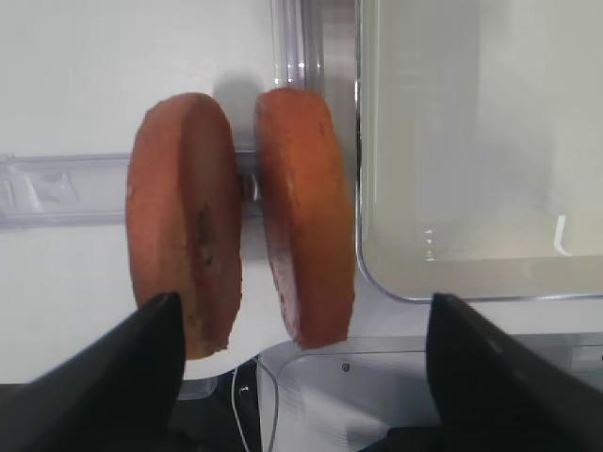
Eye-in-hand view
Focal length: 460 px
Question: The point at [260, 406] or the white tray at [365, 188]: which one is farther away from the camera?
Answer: The point at [260, 406]

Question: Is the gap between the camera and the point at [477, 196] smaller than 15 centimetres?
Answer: No

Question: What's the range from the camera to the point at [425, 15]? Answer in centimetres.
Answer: 20.2 centimetres

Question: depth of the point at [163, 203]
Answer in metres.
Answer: 0.127 metres

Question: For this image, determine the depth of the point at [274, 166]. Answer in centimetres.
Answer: 14.2 centimetres

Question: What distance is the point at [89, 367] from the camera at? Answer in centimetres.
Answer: 8.1 centimetres

